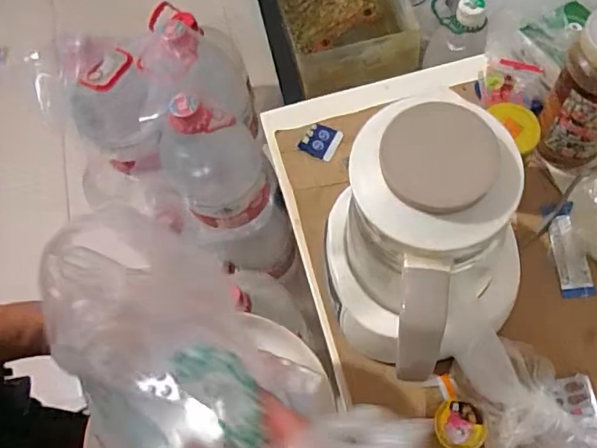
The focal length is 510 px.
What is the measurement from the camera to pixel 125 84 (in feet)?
3.380

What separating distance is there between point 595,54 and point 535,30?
0.114 metres

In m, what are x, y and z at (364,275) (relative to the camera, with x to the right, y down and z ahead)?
(0.057, 0.044, 0.424)

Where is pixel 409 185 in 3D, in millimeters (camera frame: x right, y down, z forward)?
(68, -23, 300)

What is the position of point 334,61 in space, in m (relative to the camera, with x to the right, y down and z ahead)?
(0.073, -0.308, 0.973)

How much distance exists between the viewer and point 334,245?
0.438 m

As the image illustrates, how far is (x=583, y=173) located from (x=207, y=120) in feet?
1.880

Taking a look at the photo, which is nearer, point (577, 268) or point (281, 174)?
point (577, 268)

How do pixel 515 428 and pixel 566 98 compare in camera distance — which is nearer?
pixel 515 428

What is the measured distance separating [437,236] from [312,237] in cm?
25.5

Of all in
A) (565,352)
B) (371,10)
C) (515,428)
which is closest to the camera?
(515,428)

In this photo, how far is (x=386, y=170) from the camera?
0.300m

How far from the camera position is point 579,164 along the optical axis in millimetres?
514

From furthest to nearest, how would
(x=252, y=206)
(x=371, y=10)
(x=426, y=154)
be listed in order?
(x=371, y=10), (x=252, y=206), (x=426, y=154)

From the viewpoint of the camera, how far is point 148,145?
1.083 m

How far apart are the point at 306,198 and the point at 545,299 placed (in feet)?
0.897

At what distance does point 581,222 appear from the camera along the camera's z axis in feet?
1.528

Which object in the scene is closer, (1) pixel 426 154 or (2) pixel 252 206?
(1) pixel 426 154

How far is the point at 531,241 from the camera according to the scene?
19.88 inches

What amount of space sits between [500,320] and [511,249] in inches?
2.39

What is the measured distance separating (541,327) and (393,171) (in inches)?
11.24

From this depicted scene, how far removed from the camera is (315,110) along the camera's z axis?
0.617 meters

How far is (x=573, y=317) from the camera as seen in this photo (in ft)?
1.519
